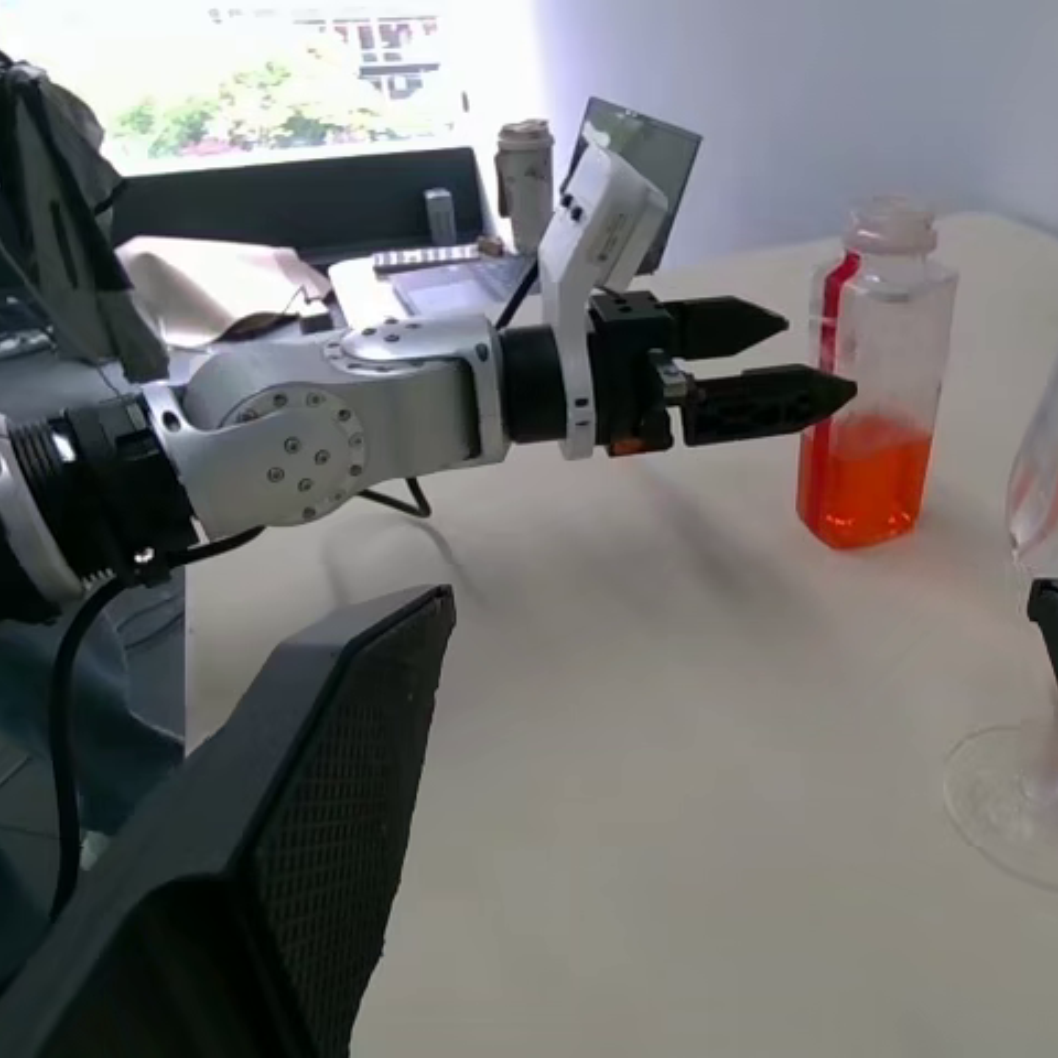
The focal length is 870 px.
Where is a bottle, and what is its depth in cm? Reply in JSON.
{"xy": [871, 375], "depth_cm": 36.7}
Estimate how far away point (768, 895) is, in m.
0.267
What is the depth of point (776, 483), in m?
0.470
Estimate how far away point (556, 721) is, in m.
0.331
